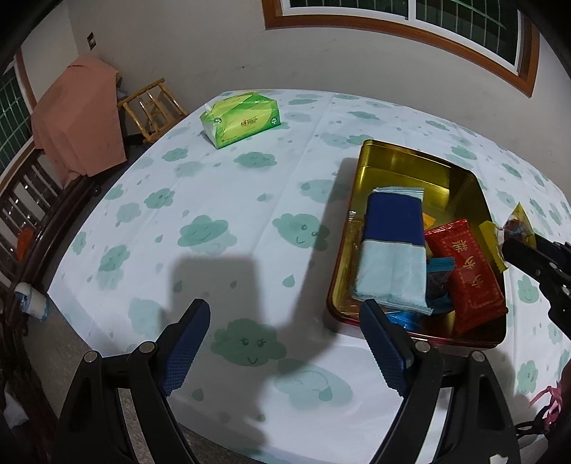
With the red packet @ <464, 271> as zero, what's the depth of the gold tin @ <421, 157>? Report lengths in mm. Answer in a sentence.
It's 96 mm farther away.

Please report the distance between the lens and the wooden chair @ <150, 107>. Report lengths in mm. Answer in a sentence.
Its depth is about 1159 mm.

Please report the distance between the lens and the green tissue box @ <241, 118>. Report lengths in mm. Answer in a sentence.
The camera is 340 mm from the green tissue box @ <241, 118>.

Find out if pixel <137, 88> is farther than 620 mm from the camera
Yes.

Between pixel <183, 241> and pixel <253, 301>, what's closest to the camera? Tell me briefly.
Going with pixel <253, 301>.

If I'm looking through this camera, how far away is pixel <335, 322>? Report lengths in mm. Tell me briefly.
156 mm or so.

